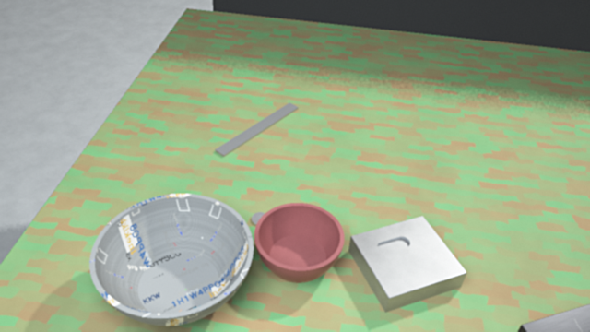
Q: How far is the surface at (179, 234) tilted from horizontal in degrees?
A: 54 deg
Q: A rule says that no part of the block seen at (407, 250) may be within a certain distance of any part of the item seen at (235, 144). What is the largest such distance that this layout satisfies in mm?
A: 199 millimetres
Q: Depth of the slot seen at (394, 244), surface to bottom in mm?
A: 3 millimetres
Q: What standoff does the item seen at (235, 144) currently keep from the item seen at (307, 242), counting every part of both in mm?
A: 136 millimetres
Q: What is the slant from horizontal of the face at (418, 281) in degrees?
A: 1 deg
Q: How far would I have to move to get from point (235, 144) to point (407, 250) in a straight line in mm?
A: 256 millimetres
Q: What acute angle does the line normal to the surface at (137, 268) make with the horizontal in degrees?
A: 40 deg
